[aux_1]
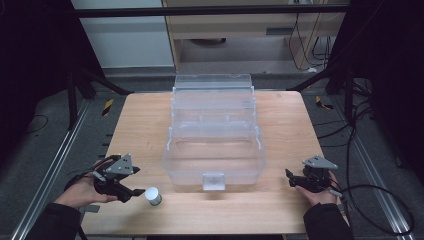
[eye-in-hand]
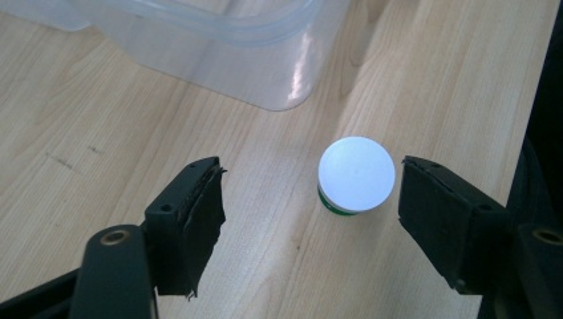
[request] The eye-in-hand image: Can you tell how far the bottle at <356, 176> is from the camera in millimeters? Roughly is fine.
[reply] 152 mm
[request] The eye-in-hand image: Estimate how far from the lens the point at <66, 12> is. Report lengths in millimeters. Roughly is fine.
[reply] 266 mm
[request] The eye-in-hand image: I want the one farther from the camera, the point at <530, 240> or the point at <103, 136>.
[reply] the point at <103, 136>
